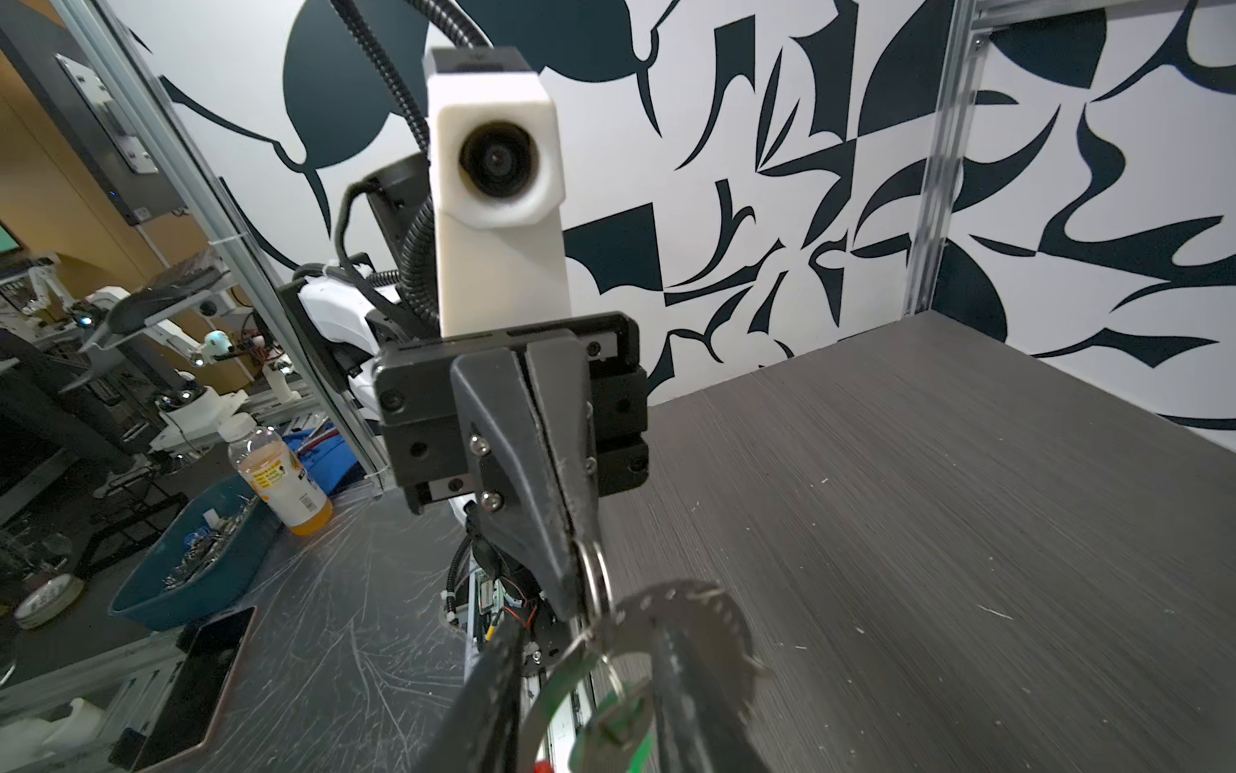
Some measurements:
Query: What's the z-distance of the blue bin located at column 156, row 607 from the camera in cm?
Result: around 55.3 cm
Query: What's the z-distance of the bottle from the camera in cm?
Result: around 61.8 cm
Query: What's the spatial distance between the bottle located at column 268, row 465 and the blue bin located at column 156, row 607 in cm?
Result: around 19.8 cm
